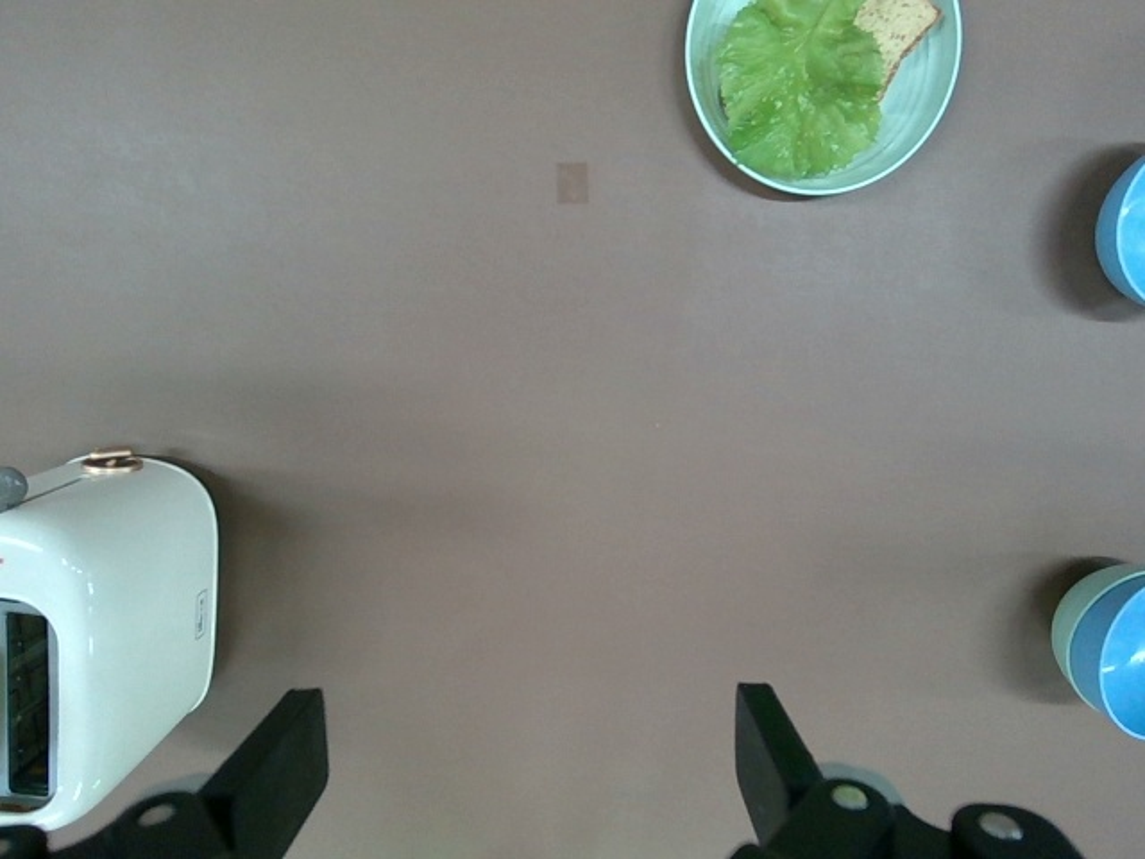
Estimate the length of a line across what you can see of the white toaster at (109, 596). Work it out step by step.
True size ~ 24.3 cm
Opposite edges: (109, 451), (109, 791)
Size in pixels = 791 - 451 = 340 px
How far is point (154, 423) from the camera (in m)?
0.56
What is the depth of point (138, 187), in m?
0.53
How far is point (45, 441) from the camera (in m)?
0.57
